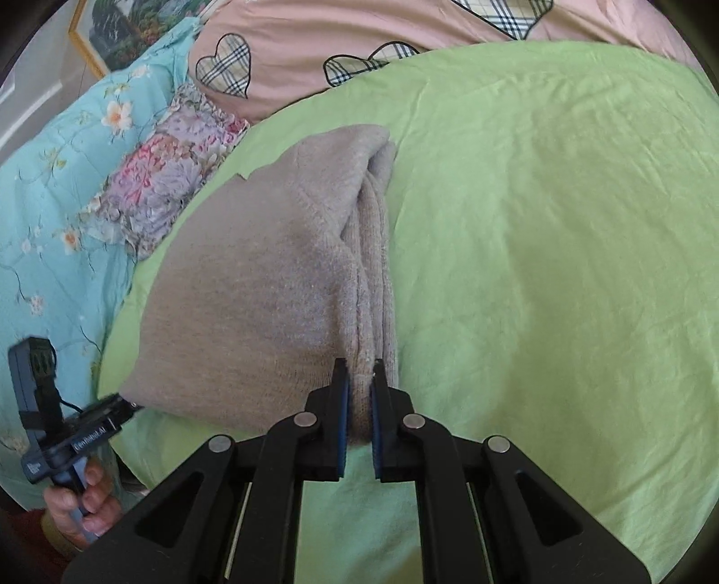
Query: Work out how far the surface at (537, 378) is from the camera's viewpoint. No need to be exact.
Result: roughly 0.12 m
Query: The surface at (437, 258) or the pillow located at (171, 180), which one's closer?
Result: the surface at (437, 258)
Query: From where this photo was taken, how far away is the surface at (392, 212)? No need to be exact.
Result: roughly 0.23 m
